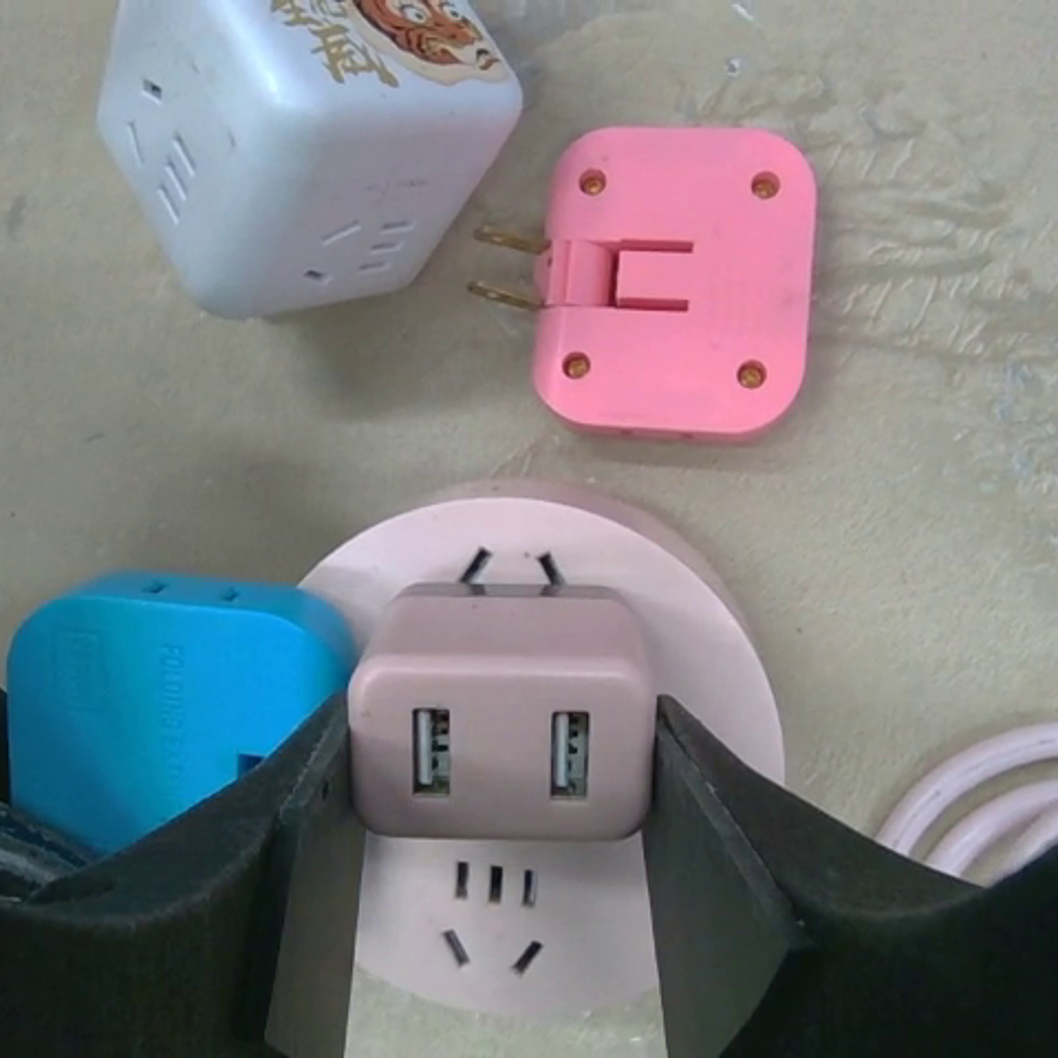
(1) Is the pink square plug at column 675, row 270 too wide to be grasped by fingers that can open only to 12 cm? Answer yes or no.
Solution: no
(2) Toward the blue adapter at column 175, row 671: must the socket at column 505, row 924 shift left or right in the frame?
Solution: left
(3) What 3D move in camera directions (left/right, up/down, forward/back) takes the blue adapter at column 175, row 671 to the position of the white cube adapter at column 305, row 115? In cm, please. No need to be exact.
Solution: right by 2 cm; up by 9 cm; back by 0 cm
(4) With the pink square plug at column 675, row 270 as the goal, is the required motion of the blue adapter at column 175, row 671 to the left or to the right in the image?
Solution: right
